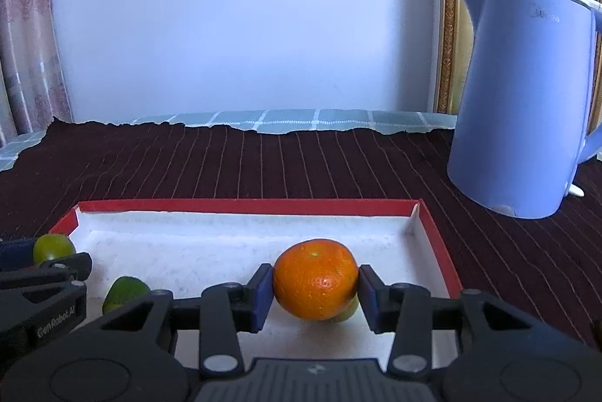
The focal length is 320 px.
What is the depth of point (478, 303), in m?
0.08
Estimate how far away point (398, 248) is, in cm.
24.9
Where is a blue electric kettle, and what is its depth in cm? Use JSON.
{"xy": [525, 104], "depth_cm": 24.4}
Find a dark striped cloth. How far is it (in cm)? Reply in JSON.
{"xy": [240, 164], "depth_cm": 38.1}
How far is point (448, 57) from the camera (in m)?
0.56
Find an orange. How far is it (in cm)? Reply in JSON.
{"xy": [315, 278], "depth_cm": 12.6}
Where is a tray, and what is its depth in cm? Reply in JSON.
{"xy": [240, 205], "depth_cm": 25.5}
